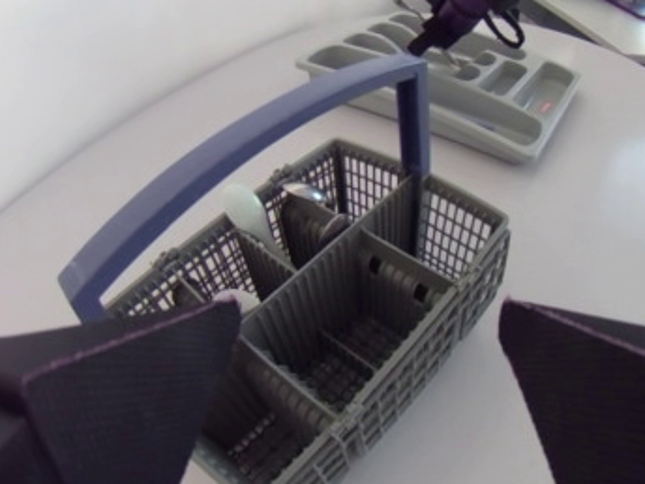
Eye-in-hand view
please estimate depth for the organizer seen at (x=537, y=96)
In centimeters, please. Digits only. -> 54.6
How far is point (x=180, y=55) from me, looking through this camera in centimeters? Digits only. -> 66.9
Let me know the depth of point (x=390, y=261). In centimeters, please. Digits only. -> 25.7
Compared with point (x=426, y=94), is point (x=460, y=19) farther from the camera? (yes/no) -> yes
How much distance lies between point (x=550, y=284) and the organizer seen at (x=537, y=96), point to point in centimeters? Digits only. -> 34.5
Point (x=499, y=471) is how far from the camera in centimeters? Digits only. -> 24.6
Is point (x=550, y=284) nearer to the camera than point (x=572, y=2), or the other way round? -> point (x=550, y=284)
